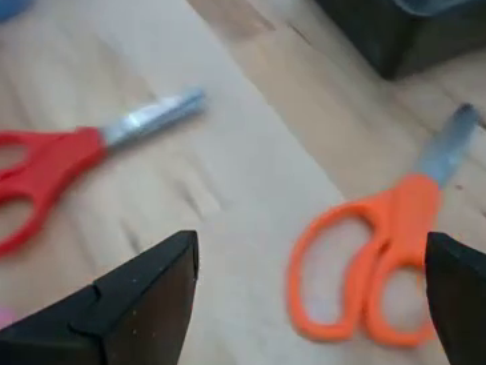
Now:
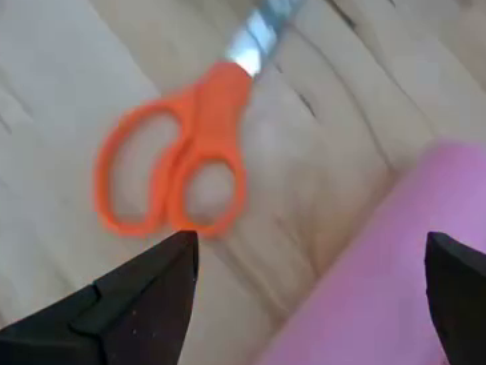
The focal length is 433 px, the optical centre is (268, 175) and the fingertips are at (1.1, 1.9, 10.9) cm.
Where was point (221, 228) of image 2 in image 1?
[418, 336]
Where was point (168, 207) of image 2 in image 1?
[368, 309]
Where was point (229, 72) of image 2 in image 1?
[419, 181]
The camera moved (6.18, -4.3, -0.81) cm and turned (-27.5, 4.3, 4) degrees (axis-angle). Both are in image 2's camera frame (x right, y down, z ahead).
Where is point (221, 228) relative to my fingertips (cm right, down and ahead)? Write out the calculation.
Same point in image 1: (418, 336)
Lens distortion: small
Without the rotation = (418, 336) rotated by (27.5, -4.3, -4) degrees = (378, 111)
Disparity in x = 378 - 221 = 157 px
Pixels from centre = 378 - 268 = 110 px
Depth = (focal length · move right - pixels from centre · move ahead) / disparity = (433 · 6.18 - 110 · (-0.81)) / 157 = (2675.94 - (-89.1)) / 157 = 2765.04 / 157 = 17.6 cm
Right of the camera = (x - centre x) · depth / focal length = (221 - 268) · 17.6 / 433 = -1.9 cm
Down from the camera = (y - centre y) · depth / focal length = (228 - 175) · 17.6 / 433 = 2.2 cm
From the fingertips = (right, down, depth) - fingertips = (-1.9, 2.2, 17.6) - (1.1, 1.9, 10.9) = (-3.0, 0.3, 6.7) cm
Between the fingers? no
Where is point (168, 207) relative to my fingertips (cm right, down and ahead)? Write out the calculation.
Same point in image 1: (368, 309)
Lens distortion: small
Without the rotation = (368, 309) rotated by (27.5, -4.3, -4) degrees = (333, 90)
Disparity in x = 333 - 168 = 165 px
Pixels from centre = 333 - 268 = 65 px
Depth = (focal length · move right - pixels from centre · move ahead) / disparity = (433 · 6.18 - 65 · (-0.81)) / 165 = (2675.94 - (-52.65)) / 165 = 2728.59 / 165 = 16.5 cm
Right of the camera = (x - centre x) · depth / focal length = (168 - 268) · 16.5 / 433 = -3.8 cm
Down from the camera = (y - centre y) · depth / focal length = (207 - 175) · 16.5 / 433 = 1.2 cm
From the fingertips = (right, down, depth) - fingertips = (-3.8, 1.2, 16.5) - (1.1, 1.9, 10.9) = (-4.9, -0.7, 5.6) cm
Between the fingers? no
